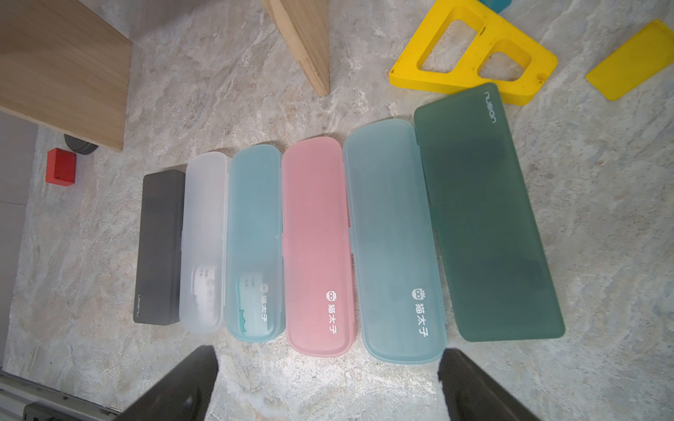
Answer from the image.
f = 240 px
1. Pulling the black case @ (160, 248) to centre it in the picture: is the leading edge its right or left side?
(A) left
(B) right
B
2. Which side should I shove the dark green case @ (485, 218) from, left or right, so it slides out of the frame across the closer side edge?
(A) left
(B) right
A
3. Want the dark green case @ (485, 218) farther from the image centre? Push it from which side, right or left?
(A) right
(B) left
B
